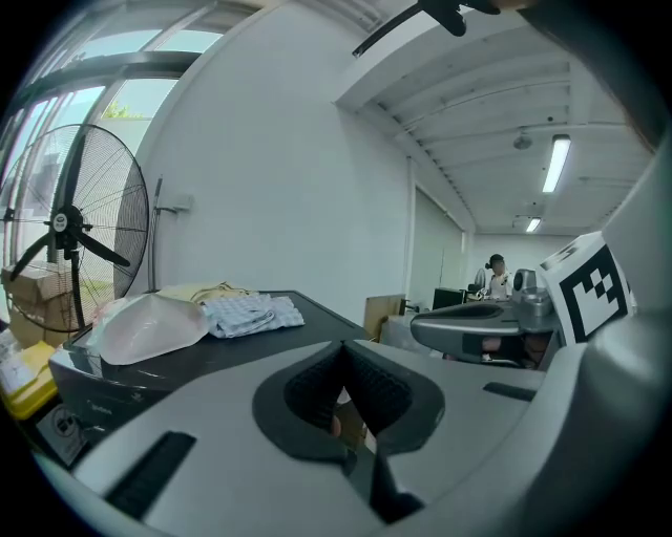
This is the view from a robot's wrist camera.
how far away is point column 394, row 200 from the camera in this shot About 151.8 cm
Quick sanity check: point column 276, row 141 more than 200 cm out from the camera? No
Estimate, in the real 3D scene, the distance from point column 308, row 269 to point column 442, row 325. About 95.0 cm
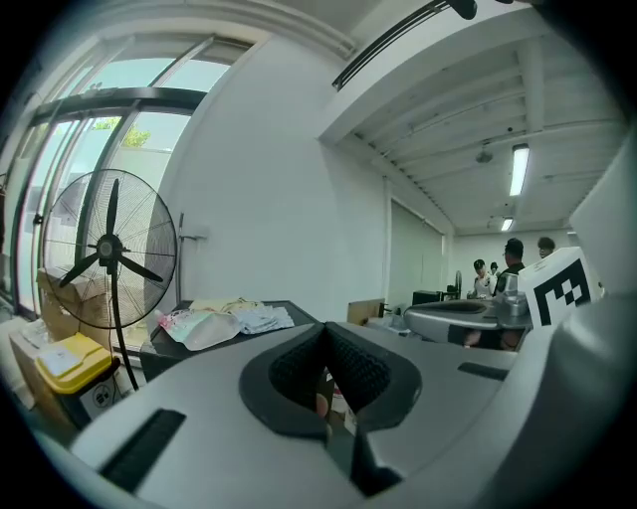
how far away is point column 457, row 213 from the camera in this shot About 312.4 cm
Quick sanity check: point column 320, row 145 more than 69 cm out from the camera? Yes
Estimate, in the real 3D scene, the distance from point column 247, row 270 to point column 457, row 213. About 478.3 cm
